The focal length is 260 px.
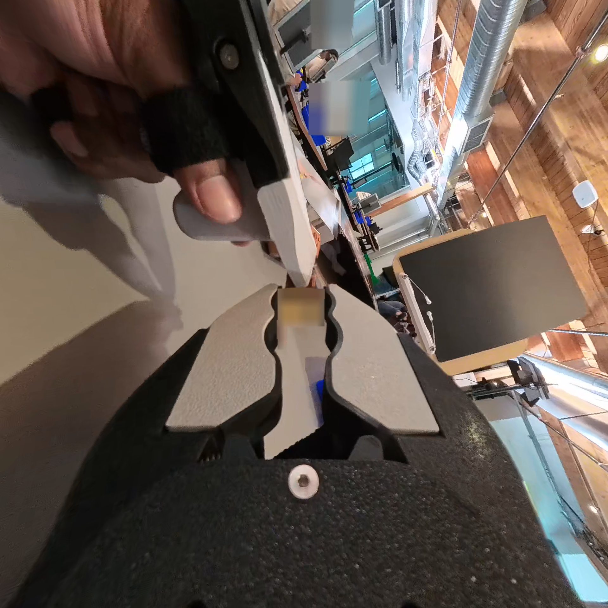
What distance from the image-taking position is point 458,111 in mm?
3743

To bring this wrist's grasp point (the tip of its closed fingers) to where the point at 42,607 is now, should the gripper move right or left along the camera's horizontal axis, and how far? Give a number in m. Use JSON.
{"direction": "left", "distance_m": 0.039}

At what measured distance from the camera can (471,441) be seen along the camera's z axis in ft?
0.202

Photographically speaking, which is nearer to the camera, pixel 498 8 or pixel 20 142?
pixel 20 142

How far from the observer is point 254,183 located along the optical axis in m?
0.099

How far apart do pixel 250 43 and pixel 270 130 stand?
0.072 ft

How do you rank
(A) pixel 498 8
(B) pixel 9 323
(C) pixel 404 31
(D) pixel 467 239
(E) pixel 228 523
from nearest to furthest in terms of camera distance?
(E) pixel 228 523, (B) pixel 9 323, (D) pixel 467 239, (A) pixel 498 8, (C) pixel 404 31

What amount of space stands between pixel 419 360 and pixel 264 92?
3.96 inches

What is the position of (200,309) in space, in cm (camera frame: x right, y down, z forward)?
(-7.7, 0.4, 18.9)

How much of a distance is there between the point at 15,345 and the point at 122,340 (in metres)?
0.038

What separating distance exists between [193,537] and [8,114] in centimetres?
19.0

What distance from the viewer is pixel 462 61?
163.80 inches

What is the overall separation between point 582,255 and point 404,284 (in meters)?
4.663

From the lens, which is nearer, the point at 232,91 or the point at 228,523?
the point at 228,523

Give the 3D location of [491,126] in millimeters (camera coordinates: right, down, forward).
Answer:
(3006, -2848, 4086)

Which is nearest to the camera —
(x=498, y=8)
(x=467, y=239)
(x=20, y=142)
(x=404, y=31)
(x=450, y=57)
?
(x=20, y=142)

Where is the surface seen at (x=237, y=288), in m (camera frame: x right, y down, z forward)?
(-0.063, -0.015, 0.243)

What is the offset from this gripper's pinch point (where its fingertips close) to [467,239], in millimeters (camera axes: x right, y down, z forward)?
(424, -157, 517)

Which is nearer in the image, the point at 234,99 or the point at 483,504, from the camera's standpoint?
the point at 483,504

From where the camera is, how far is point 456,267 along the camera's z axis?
0.654 metres

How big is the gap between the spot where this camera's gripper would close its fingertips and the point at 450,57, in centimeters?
612.2

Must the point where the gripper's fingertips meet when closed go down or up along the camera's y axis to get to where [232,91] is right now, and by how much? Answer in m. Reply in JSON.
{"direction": "up", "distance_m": 0.060}

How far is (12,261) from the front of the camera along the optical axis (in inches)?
4.05

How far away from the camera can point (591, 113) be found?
8.756 feet

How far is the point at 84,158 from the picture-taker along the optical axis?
0.397ft

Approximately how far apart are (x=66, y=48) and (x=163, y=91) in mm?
34

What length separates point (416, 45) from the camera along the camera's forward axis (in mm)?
4843
